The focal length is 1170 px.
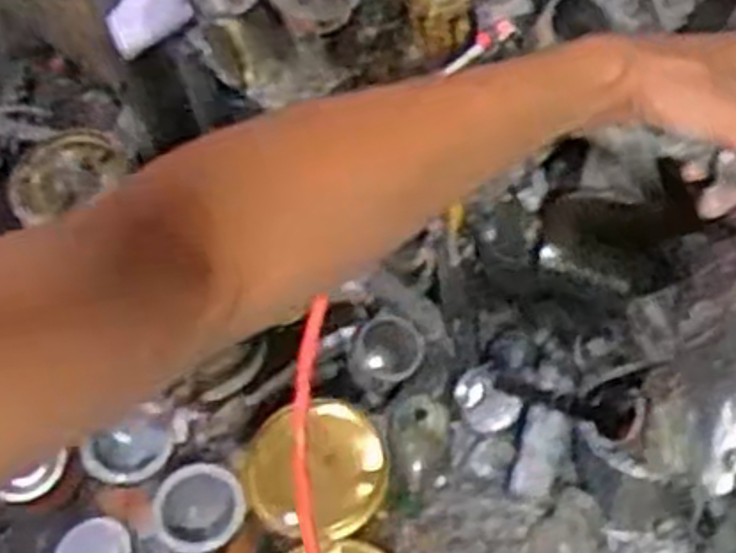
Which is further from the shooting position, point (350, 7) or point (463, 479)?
point (463, 479)

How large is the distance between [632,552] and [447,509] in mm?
240

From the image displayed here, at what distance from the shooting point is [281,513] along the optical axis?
134.1 cm

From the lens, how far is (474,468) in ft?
4.922

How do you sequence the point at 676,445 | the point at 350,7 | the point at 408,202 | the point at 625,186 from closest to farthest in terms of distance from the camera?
the point at 408,202
the point at 676,445
the point at 350,7
the point at 625,186

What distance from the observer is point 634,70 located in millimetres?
555

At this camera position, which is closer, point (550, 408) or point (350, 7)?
point (350, 7)

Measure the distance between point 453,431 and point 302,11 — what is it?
62.4 cm

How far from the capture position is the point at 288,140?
47.9cm

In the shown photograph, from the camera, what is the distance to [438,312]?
4.907 ft

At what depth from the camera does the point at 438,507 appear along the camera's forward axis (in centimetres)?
153.6

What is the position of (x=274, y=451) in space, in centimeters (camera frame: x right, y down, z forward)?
(-10.4, 19.5, 133.2)

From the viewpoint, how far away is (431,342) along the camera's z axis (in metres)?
1.538

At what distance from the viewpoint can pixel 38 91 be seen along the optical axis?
1966 mm

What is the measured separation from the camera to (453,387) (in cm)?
153.9

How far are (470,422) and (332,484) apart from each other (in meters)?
0.245

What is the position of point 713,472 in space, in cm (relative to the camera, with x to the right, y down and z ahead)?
(17.1, 9.7, 57.5)

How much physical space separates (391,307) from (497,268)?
153 mm

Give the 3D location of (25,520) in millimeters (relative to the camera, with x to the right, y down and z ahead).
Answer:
(-445, 317, 1579)

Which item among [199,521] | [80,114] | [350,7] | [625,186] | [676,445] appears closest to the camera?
[676,445]

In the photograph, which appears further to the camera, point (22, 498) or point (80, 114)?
point (80, 114)

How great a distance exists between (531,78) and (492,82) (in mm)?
26

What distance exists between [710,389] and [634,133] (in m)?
0.139
